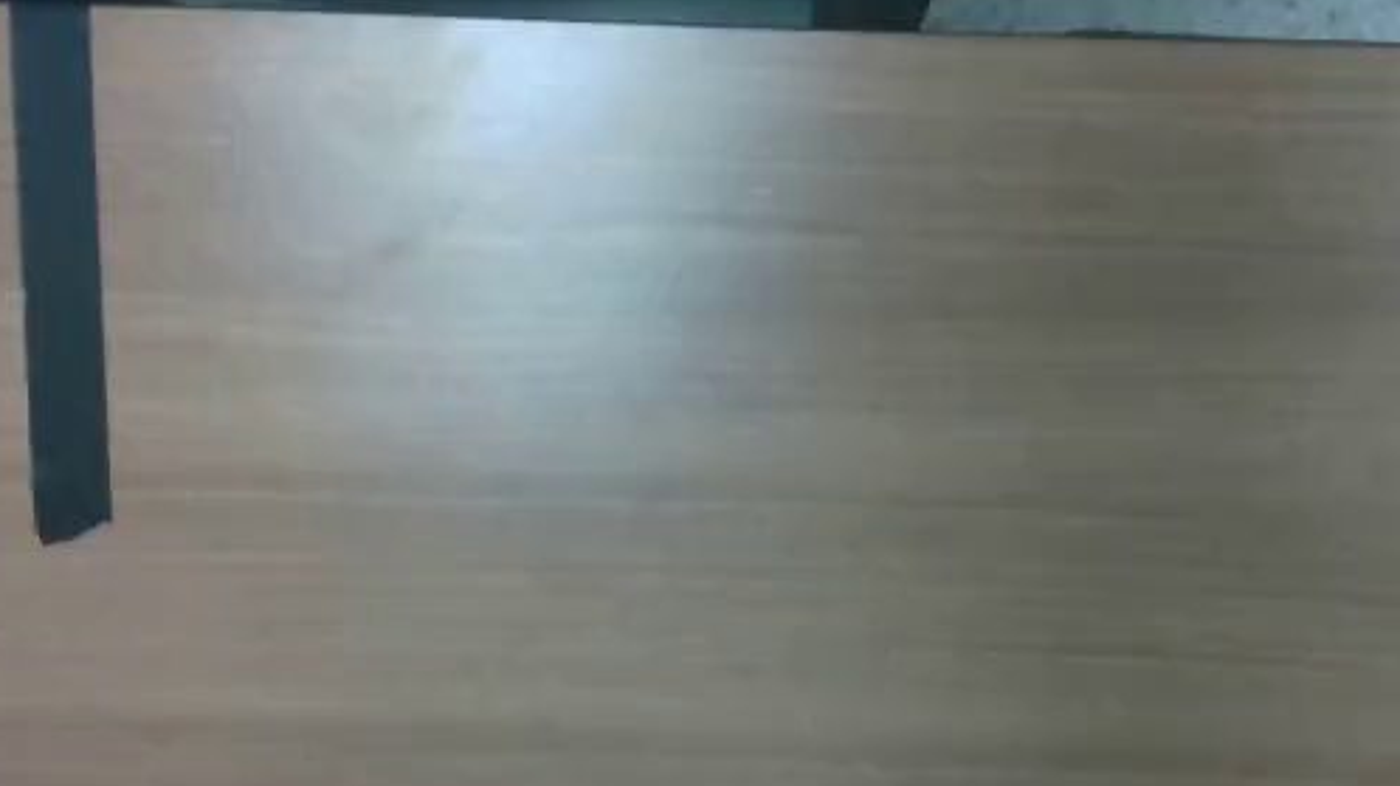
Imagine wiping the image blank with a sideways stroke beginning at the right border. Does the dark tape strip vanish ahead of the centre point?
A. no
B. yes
A.
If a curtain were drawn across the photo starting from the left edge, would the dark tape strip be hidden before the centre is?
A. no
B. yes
B.
